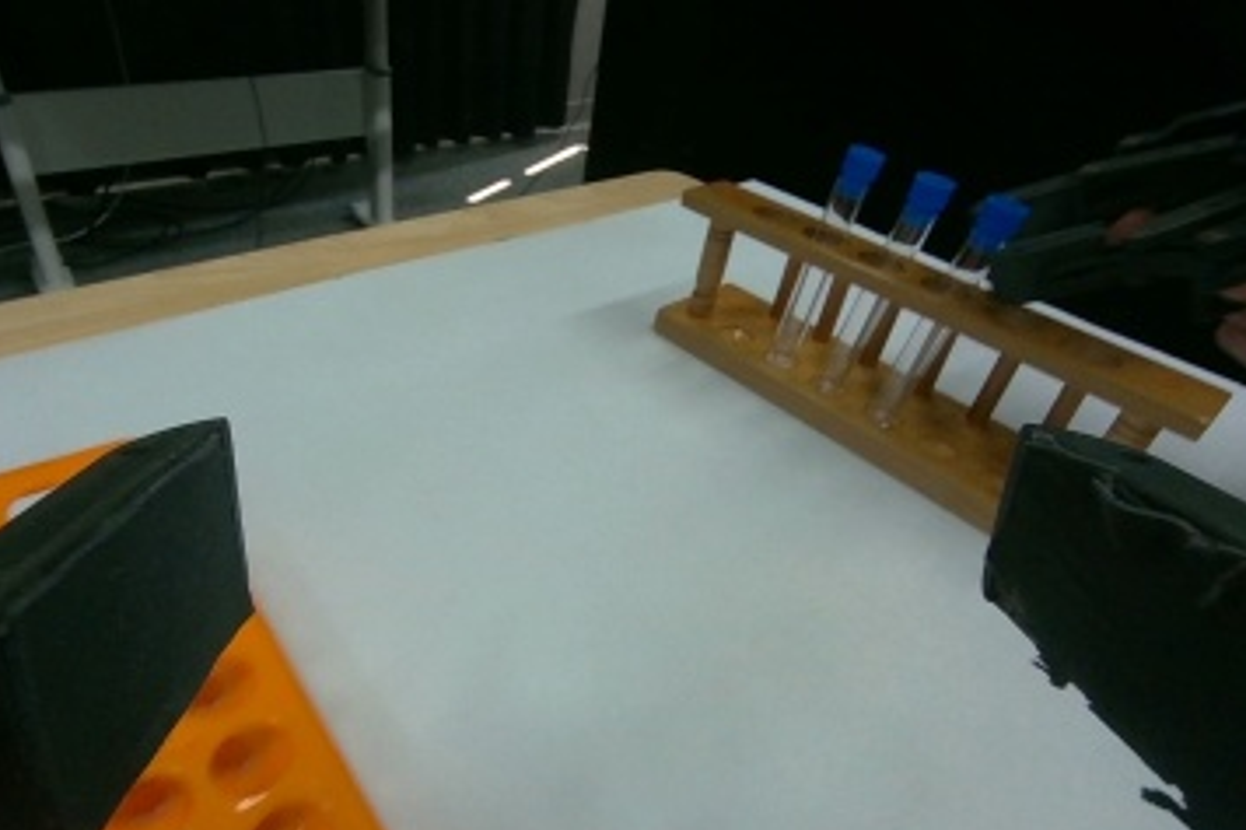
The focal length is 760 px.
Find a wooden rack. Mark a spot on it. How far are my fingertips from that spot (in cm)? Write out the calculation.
Where the fingertips would meet: pixel (607, 471), depth: about 11.4 cm
Wooden rack: pixel (946, 446), depth: about 35.6 cm
Ahead = object depth - fingertip depth = 35.6 - 11.4 = 24.2 cm
Right of the fingertips: about 18.0 cm
Down from the fingertips: about 0.4 cm
Total distance = sqrt(ahead^2 + right^2 + down^2) = sqrt(24.2^2 + 18.0^2 + 0.4^2) = 30.2 cm
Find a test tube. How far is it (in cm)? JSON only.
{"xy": [866, 159], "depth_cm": 33.8}
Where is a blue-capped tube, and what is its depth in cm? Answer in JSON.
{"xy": [1002, 211], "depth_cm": 30.1}
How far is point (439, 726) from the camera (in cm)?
23.5
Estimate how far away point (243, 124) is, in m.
1.65
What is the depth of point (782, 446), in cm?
36.7
